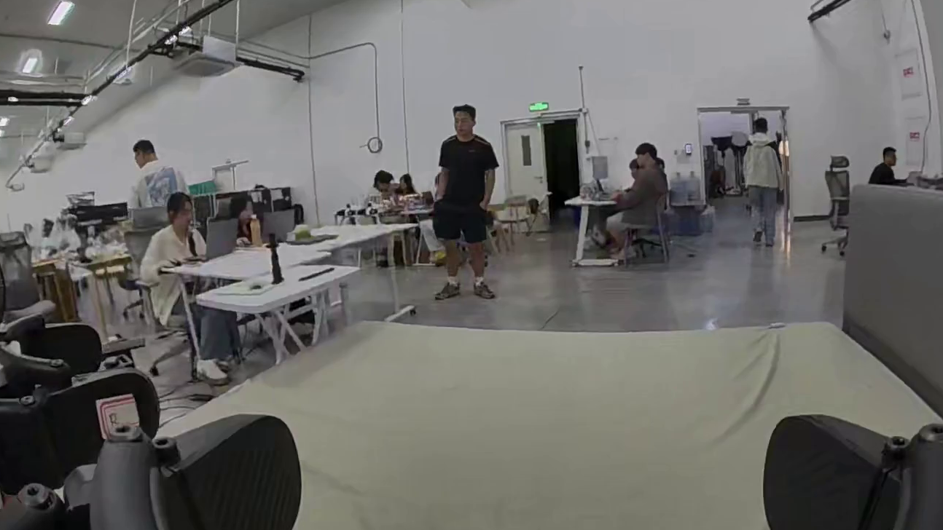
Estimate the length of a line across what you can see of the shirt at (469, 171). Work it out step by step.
Actual size ≈ 57.8 cm
Edges: (469, 140), (469, 206)
Size in pixels = 206 - 140 = 66 px
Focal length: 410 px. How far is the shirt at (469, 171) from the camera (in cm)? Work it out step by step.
Depth = focal length * actual size / size in pixels = 410 * 57.8 / 66 = 359.1 cm
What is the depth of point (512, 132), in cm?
743.0
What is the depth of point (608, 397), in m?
1.018
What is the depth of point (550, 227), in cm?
775.9
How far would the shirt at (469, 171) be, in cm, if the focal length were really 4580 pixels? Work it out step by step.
Depth = focal length * actual size / size in pixels = 4580 * 57.8 / 66 = 4011.0 cm
